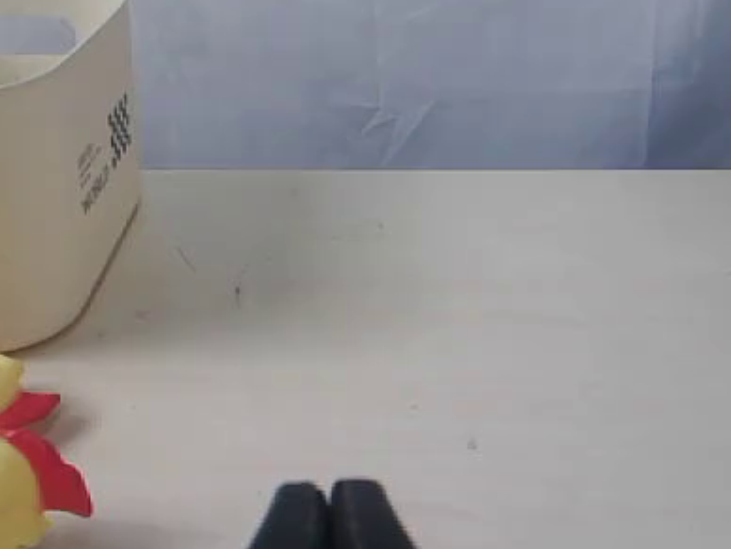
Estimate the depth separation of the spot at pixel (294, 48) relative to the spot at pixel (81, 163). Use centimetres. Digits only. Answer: 27.9
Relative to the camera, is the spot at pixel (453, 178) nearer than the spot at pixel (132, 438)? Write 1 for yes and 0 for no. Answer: 0
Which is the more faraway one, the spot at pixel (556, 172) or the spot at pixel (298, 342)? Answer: spot at pixel (556, 172)
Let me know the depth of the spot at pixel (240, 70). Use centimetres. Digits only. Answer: 78.5
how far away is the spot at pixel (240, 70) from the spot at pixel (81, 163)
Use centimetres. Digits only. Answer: 31.5
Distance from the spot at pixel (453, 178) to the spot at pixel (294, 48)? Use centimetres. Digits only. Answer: 18.4
